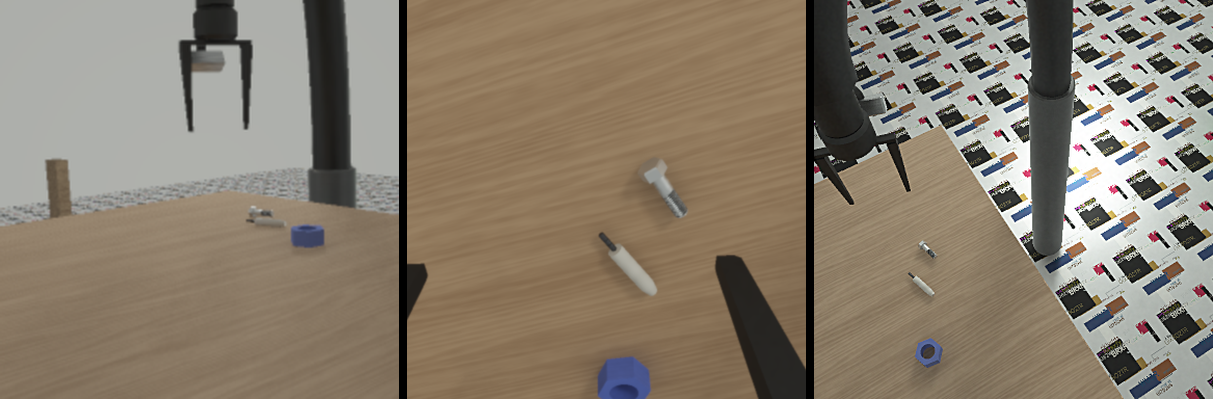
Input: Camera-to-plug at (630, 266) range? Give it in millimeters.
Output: 248 millimeters.
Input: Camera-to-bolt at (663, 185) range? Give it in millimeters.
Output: 218 millimeters.
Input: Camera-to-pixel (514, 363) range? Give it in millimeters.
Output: 307 millimeters.
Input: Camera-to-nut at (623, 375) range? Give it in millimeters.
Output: 291 millimeters.
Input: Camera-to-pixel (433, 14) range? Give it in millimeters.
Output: 184 millimeters.
